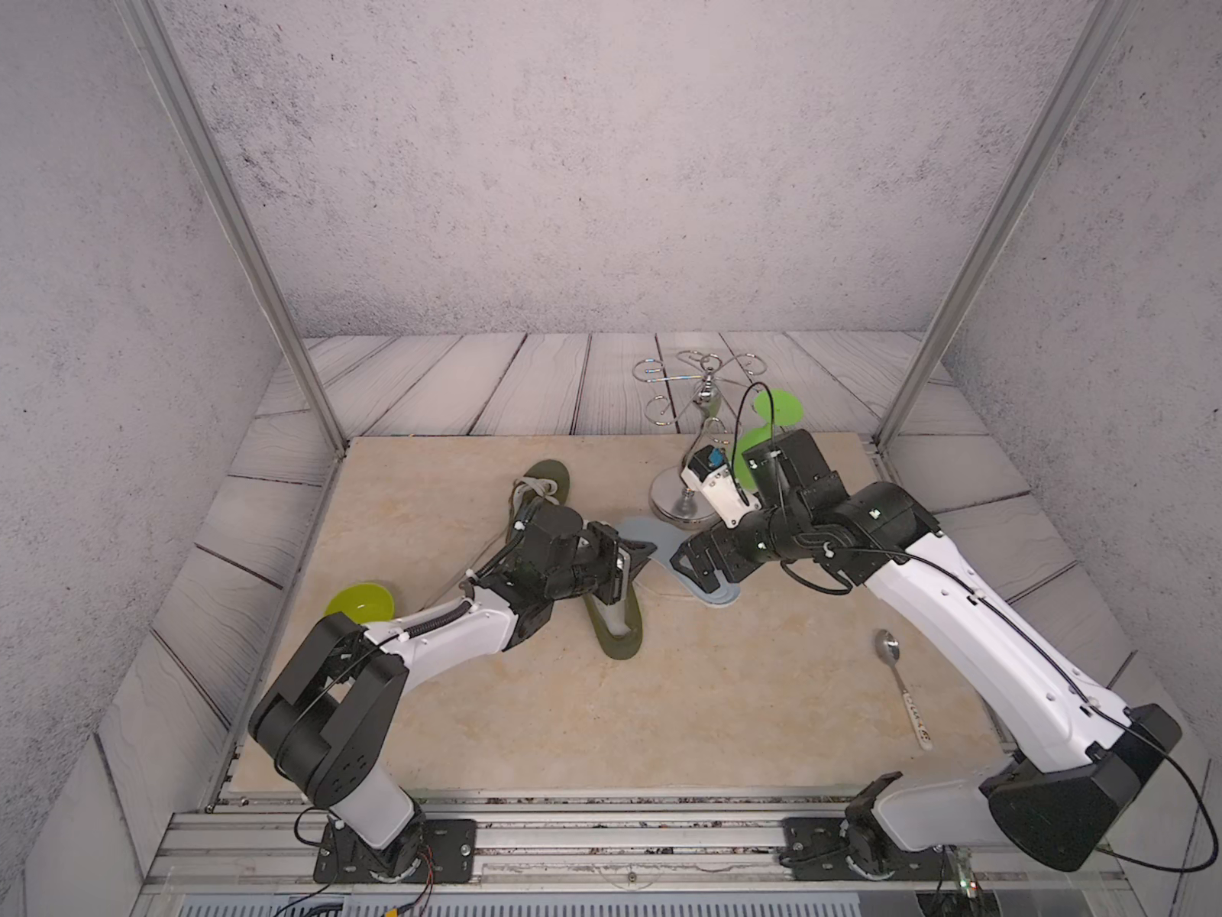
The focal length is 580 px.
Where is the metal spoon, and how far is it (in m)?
(923, 738), 0.828 m
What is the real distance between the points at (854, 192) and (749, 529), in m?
0.613
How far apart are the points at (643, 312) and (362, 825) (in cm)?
87.4
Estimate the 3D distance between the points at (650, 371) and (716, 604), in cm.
41.0
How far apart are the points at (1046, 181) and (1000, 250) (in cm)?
10.8
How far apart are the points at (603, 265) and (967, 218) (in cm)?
58.2
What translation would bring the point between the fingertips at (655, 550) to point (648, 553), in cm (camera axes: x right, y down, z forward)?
-1.4, 0.1, -3.0
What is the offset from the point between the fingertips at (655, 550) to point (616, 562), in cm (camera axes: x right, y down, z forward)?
-6.1, 0.7, -7.9
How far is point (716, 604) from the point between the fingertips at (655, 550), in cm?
14.2
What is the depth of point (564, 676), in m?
0.909
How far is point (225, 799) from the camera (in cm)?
81.6
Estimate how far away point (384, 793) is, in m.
0.582
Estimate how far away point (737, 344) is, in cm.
110.4
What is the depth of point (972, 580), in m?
0.457
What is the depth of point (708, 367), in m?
0.895
